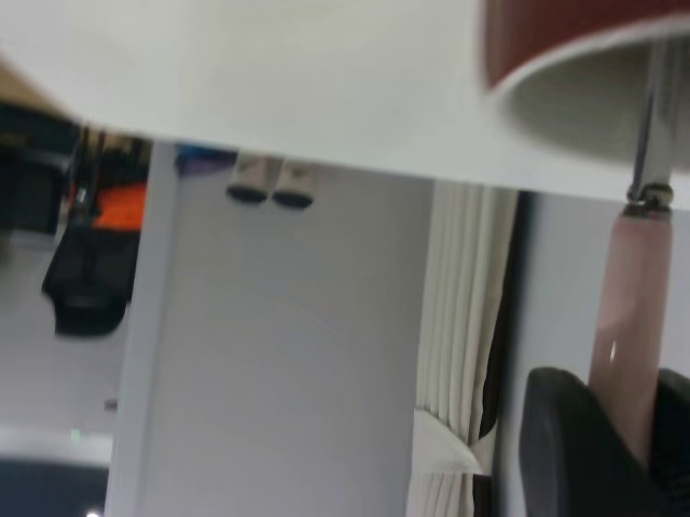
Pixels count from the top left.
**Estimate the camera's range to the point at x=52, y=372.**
~13.8 ft

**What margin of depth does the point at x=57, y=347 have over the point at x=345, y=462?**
~8.4 ft

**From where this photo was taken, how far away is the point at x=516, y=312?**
~4.3 ft

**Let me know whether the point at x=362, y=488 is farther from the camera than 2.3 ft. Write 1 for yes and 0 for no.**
1

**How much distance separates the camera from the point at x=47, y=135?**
~10.0 ft

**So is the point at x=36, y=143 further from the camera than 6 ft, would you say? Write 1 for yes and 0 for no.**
1

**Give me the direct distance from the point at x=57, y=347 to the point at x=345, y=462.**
~10.3 ft

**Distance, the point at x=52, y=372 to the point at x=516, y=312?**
~12.1 ft

